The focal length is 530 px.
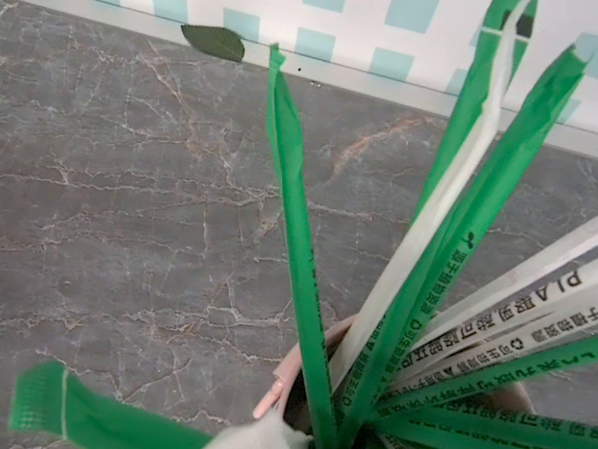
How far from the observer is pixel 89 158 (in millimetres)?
345

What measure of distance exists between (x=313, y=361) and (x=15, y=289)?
21.3 cm

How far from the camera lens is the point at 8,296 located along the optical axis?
29.9 centimetres

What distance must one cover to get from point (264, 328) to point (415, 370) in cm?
11.9

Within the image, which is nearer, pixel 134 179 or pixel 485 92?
pixel 485 92

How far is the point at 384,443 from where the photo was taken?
0.229m

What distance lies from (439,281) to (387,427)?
7.8 centimetres

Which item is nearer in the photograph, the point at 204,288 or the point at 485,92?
the point at 485,92

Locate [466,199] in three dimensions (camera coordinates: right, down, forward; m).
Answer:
(0.051, -0.007, 0.174)

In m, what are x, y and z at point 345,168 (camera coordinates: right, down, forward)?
(0.029, -0.035, 0.367)

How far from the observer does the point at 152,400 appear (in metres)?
0.286

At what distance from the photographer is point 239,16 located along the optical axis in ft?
1.361

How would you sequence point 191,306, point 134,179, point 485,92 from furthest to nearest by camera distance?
point 134,179 → point 191,306 → point 485,92

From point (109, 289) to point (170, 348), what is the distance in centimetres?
5.2

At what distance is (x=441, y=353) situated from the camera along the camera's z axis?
0.676 ft

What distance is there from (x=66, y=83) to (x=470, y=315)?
316 mm

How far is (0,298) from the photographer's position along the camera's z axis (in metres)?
0.298

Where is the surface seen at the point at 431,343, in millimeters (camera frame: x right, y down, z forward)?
(50, 43, 208)

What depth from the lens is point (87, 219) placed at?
32.6cm

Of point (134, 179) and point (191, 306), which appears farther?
point (134, 179)

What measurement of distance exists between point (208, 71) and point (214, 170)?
0.078 meters

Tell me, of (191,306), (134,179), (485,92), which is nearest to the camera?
(485,92)

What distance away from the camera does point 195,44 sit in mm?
418
